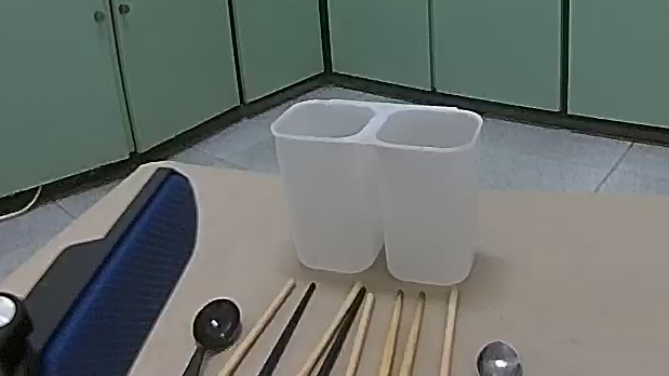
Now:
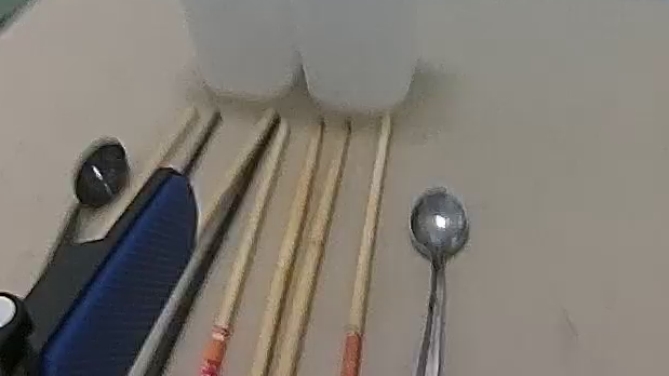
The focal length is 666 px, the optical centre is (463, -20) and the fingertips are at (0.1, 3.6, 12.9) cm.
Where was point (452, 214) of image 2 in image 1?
[509, 359]
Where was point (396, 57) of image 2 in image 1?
[462, 245]
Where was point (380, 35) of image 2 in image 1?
[451, 227]
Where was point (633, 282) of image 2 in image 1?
out of view
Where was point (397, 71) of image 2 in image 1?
[462, 256]
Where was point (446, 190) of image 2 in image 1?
[504, 342]
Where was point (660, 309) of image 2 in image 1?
out of view
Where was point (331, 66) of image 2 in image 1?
[408, 250]
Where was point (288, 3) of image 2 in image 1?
[376, 200]
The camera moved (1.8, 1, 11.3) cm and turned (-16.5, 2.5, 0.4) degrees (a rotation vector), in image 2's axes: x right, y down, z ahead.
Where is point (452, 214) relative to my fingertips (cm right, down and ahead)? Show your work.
Same point in image 1: (509, 359)
Lens distortion: too large to triangulate
Depth ≈ 31.1 cm
Right of the camera ≈ -0.5 cm
Down from the camera ≈ 11.5 cm
Offset = (right, down, depth) − fingertips = (-0.5, 11.5, 31.1) − (0.1, 3.6, 12.9) = (-0.6, 7.9, 18.2) cm
If I closed now, would that point be between the fingertips? no
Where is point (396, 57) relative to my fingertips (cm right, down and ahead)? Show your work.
Same point in image 1: (462, 245)
Lens distortion: large, but it mostly cancels out here
Corrected for the turn = (462, 245) rotated by (16.5, -2.5, -0.4) degrees = (435, 41)
Shift in x = 435 − 396 = 39 px
Pixels from centre = 435 − 463 = -28 px
Depth = (focal length × move right − pixels from centre × move ahead) ÷ shift = (666 × 1.8 − (-28) × 11.3) ÷ 39 = (1198.8 − (-316.4)) ÷ 39 = 1515.2 ÷ 39 = 38.9 cm
Right of the camera = (x − centre x) × depth ÷ focal length = (396 − 463) × 38.9 ÷ 666 = -3.9 cm
Down from the camera = (y − centre y) × depth ÷ focal length = (57 − (-20)) × 38.9 ÷ 666 = 4.5 cm
Offset = (right, down, depth) − fingertips = (-3.9, 4.5, 38.9) − (0.1, 3.6, 12.9) = (-4.0, 0.9, 26.0) cm
If I closed now, would that point be between the fingertips? no
